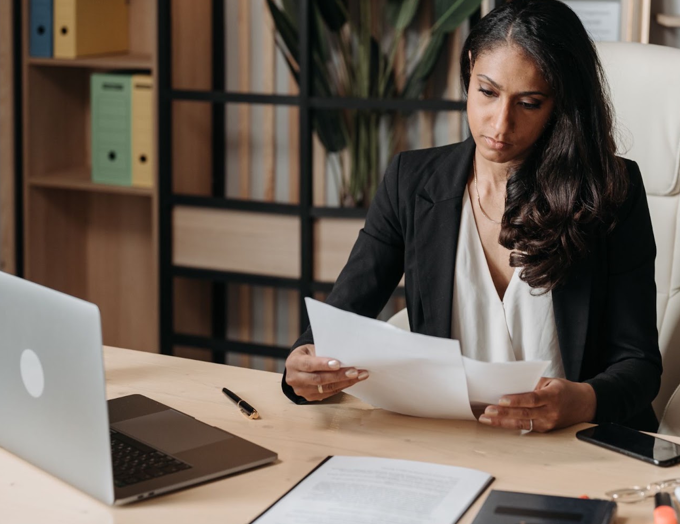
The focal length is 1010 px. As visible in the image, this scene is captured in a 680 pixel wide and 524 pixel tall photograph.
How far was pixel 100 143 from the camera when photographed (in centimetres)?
324

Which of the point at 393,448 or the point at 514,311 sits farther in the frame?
the point at 514,311

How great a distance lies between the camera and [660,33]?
2812 millimetres

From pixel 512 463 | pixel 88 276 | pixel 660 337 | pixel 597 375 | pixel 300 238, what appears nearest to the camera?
pixel 512 463

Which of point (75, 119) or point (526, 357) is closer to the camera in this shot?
point (526, 357)

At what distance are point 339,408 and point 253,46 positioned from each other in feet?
6.92

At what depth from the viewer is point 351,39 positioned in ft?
10.2

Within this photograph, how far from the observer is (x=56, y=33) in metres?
3.20

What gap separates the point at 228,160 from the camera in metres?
3.45

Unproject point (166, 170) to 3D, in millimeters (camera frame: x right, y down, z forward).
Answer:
(-534, -283, 3116)

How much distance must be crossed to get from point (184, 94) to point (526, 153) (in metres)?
1.59

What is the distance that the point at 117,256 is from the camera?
3.65 m

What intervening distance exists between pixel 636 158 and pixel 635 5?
38.1 inches

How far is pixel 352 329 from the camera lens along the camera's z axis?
4.21 feet

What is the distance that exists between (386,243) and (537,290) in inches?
11.3

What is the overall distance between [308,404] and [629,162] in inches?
28.3

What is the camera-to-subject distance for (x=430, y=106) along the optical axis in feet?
9.20

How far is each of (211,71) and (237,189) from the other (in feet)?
1.33

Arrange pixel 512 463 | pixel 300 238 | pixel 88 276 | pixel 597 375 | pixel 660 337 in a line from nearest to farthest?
pixel 512 463 < pixel 597 375 < pixel 660 337 < pixel 300 238 < pixel 88 276

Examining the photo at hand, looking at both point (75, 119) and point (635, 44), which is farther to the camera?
point (75, 119)

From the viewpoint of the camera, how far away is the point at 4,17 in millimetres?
3210

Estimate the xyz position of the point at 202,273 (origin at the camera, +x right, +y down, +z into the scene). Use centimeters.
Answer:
(-43, 4, 315)

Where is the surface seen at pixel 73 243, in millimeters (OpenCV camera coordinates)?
(-950, -67, 3610)
